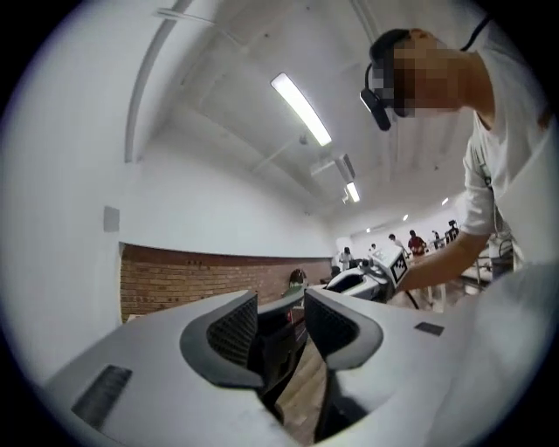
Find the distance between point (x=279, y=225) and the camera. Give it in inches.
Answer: around 111.8 in
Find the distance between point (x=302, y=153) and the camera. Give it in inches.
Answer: around 103.9 in
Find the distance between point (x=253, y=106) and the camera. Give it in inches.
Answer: around 64.0 in
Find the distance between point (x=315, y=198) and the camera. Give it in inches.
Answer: around 157.8 in
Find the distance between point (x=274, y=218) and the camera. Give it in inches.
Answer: around 109.8 in
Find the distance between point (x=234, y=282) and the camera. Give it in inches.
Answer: around 69.8 in
